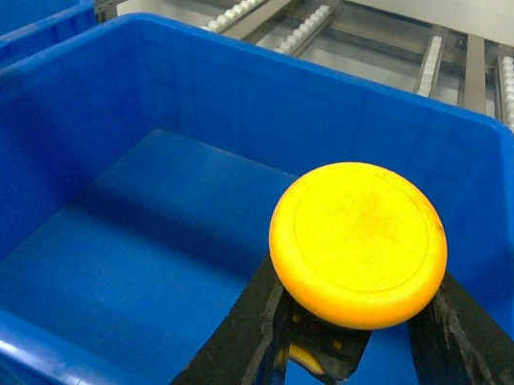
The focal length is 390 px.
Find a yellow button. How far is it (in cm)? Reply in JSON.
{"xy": [358, 250], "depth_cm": 7.1}
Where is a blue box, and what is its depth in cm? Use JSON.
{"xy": [156, 135], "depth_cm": 51.3}
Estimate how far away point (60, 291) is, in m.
0.355
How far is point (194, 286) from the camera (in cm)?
37.9
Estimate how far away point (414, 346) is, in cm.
7.9
